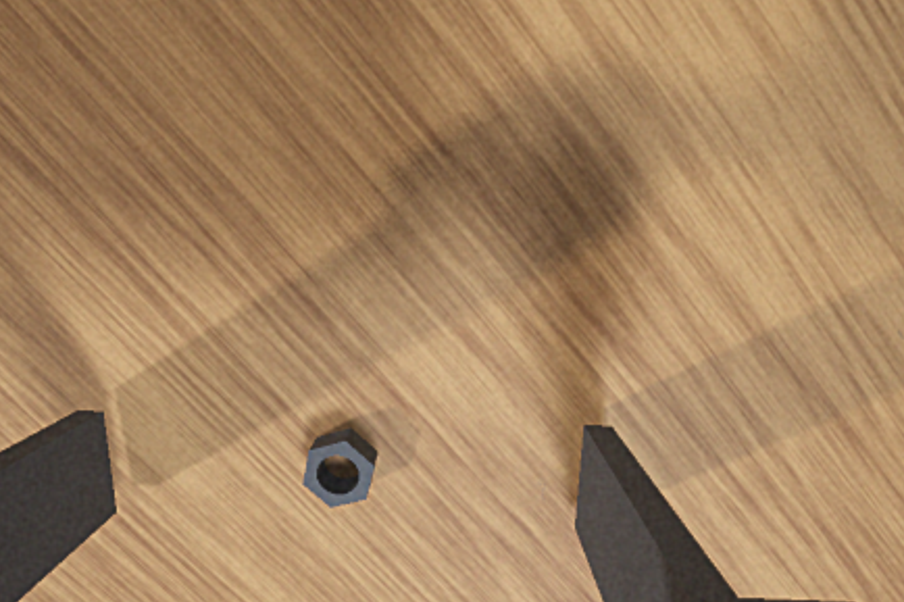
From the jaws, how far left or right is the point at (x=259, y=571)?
That's 2.0cm to the left.
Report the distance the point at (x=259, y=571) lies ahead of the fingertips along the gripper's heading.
Approx. 0.5cm.
